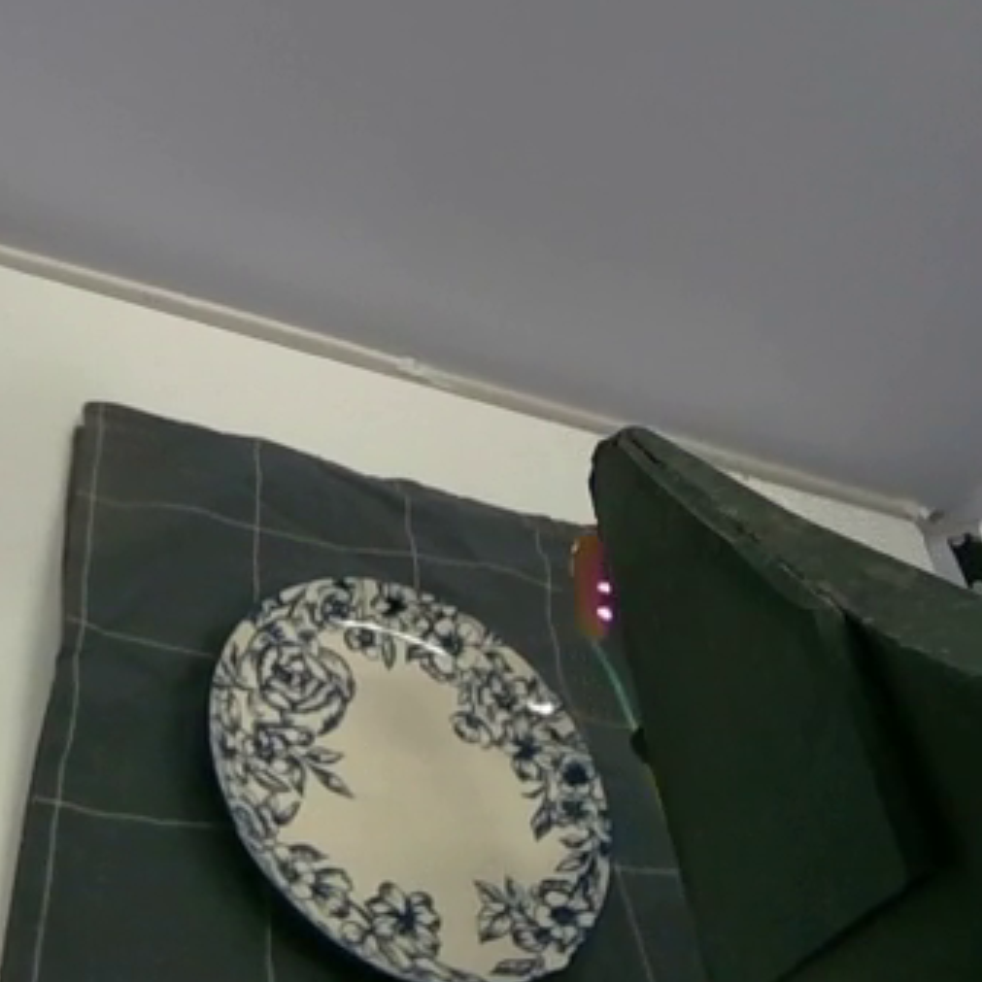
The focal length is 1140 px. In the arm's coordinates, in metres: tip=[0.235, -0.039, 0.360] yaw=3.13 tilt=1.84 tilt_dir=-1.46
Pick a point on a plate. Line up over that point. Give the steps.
Plate: at (409, 820)
Where the gripper would land: below the picture
Error right in the picture ≈ 0.201 m
Error up in the picture ≈ 0.197 m
Picture right, in the arm's axes = (cos(yaw), sin(yaw)) = (cos(3.13), sin(3.13)) = (-1.000, 0.012)
Picture up, in the arm's axes = (-sin(yaw), cos(yaw)) = (-0.012, -1.000)
Move = error right × picture right + error up × picture up = 0.201 × (-1.000, 0.012) + 0.197 × (-0.012, -1.000) = (-0.203, -0.195) m
Target = tip + move = (0.235, -0.039) + (-0.203, -0.195) = (0.032, -0.234) m
Distance to move = √((-0.203)² + (-0.195)²) = 0.281 m
Lined up to begin with (within 0.02 m)? 0.281 ≥ 0.02, so no
